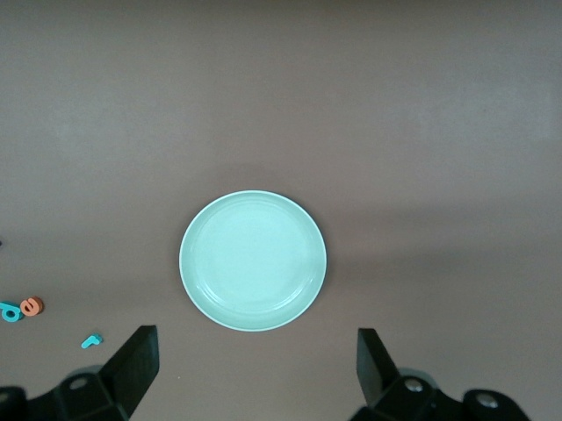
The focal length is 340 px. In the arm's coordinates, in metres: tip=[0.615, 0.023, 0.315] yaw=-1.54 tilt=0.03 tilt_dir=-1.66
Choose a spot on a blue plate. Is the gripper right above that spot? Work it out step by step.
Blue plate: pixel (252, 250)
Going straight down, the gripper lands at: (266, 228)
Error right in the picture: about -0.020 m
Error up in the picture: about -0.031 m
Picture right, in the arm's axes = (cos(yaw), sin(yaw)) = (cos(-1.54), sin(-1.54)) = (0.031, -1.000)
Picture up, in the arm's axes = (-sin(yaw), cos(yaw)) = (1.000, 0.031)
Move = error right * picture right + error up * picture up = -0.020 * (0.031, -1.000) + (-0.031) * (1.000, 0.031) = (-0.032, 0.019) m
Goal = tip + move = (0.615, 0.023) + (-0.032, 0.019) = (0.583, 0.042) m
Distance to move = sqrt((-0.032)^2 + 0.019^2) = 0.037 m
Lined up (within 0.02 m)? 0.037 >= 0.02, so no
